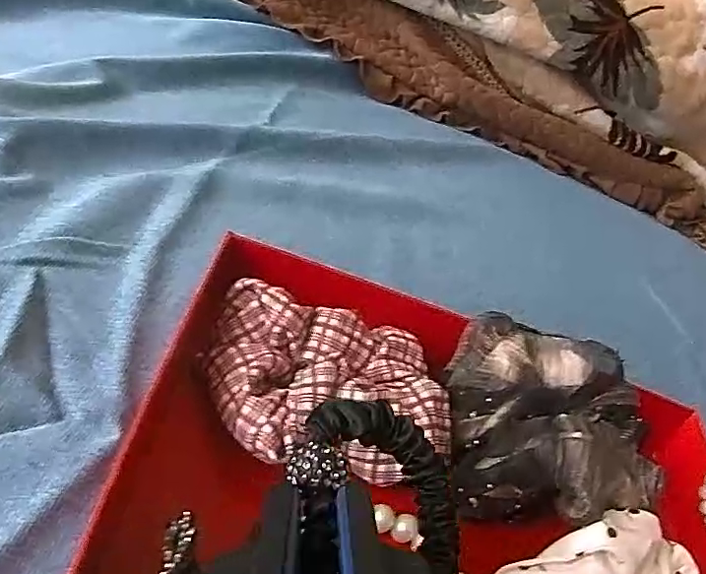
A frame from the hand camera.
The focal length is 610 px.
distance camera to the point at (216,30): 465mm
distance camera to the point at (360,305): 235mm
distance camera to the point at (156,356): 211mm
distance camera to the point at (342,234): 321mm
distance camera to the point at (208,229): 281mm
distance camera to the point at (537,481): 171mm
